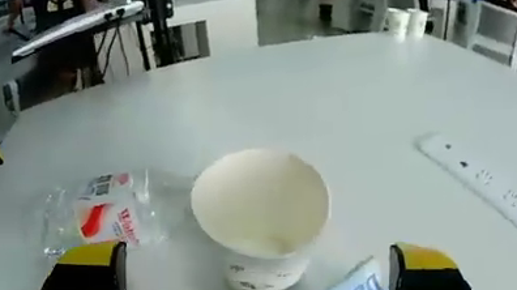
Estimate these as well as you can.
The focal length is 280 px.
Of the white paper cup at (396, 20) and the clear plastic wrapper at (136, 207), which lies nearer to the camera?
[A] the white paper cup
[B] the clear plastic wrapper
[B] the clear plastic wrapper
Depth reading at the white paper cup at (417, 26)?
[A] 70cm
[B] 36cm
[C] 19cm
[A] 70cm
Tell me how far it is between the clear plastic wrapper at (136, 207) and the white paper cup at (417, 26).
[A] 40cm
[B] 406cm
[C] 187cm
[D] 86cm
[D] 86cm
